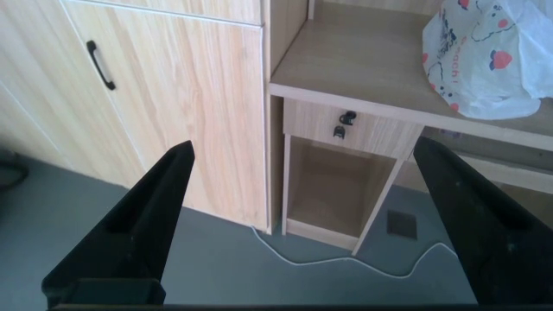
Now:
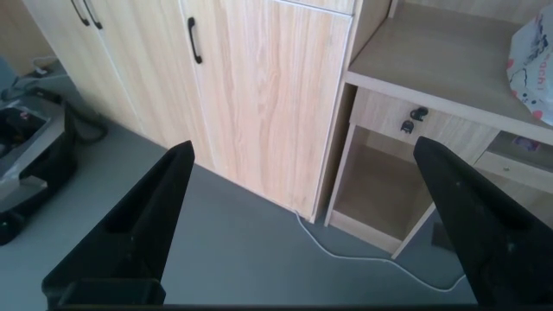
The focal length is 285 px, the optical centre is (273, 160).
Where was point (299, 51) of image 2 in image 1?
[216, 67]
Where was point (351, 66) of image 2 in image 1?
[273, 78]
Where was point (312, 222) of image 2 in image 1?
[269, 233]
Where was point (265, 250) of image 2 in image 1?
[224, 273]
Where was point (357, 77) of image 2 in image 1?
[281, 88]
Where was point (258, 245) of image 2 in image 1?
[216, 269]
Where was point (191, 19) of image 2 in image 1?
[91, 43]
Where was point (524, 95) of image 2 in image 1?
[442, 88]
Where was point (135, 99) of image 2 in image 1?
[52, 134]
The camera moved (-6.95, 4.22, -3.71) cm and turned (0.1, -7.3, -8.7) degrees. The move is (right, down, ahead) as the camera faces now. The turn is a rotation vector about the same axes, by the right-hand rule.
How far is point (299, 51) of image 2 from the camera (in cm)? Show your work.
In image 1: (216, 67)
Lens distortion: small
With the camera's turn undone = (216, 67) rotated by (-0.1, 7.3, 8.7) degrees = (267, 64)
Disparity in x = 267 - 299 = -32 px
Pixels from centre = 267 - 273 = -6 px
Depth = (focal length * move right - pixels from centre * move ahead) / disparity = (285 * (-6.95) - (-6) * (-3.71)) / (-32) = (-1980.75 - 22.26) / (-32) = -2003.01 / (-32) = 62.6 cm
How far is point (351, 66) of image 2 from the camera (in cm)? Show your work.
In image 1: (273, 78)
Lens distortion: small
With the camera's turn undone = (273, 78) rotated by (-0.1, 7.3, 8.7) degrees = (322, 81)
Disparity in x = 322 - 351 = -29 px
Pixels from centre = 322 - 273 = 49 px
Depth = (focal length * move right - pixels from centre * move ahead) / disparity = (285 * (-6.95) - 49 * (-3.71)) / (-29) = (-1980.75 - (-181.79)) / (-29) = -1798.96 / (-29) = 62.0 cm
